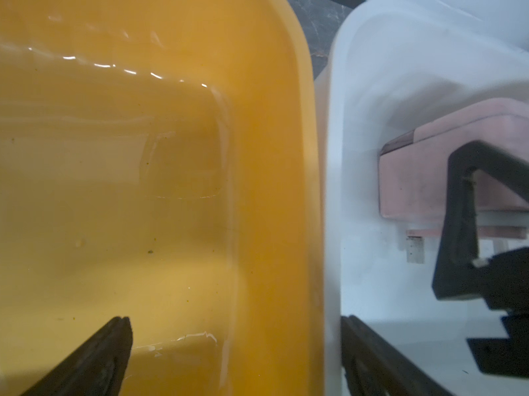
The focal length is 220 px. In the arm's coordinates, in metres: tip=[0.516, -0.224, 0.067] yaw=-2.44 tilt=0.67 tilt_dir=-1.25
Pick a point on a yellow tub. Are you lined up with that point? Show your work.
Yellow tub: at (118, 155)
Where the gripper would land if it went straight down: (209, 293)
Error right in the picture ≈ -0.058 m
Error up in the picture ≈ 0.082 m
Picture right, in the arm's axes = (cos(yaw), sin(yaw)) = (cos(-2.44), sin(-2.44)) = (-0.764, -0.645)
Picture up, in the arm's axes = (-sin(yaw), cos(yaw)) = (0.645, -0.764)
Move = error right × picture right + error up × picture up = -0.058 × (-0.764, -0.645) + 0.082 × (0.645, -0.764) = (0.097, -0.025) m
Target = tip + move = (0.516, -0.224) + (0.097, -0.025) = (0.613, -0.249) m
Length of the move = √(0.097² + (-0.025)²) = 0.100 m
Lined up (within 0.02 m)? 0.100 ≥ 0.02, so no
